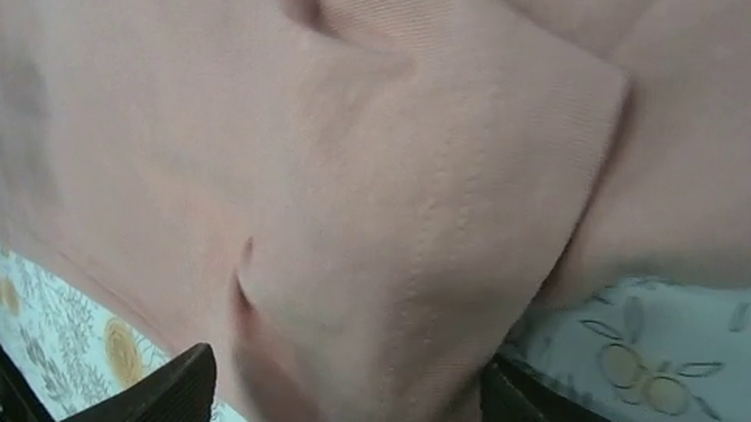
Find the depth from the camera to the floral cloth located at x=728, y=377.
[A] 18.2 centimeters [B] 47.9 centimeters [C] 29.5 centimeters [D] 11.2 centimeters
[D]
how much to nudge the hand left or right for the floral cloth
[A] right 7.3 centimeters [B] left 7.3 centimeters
[A]
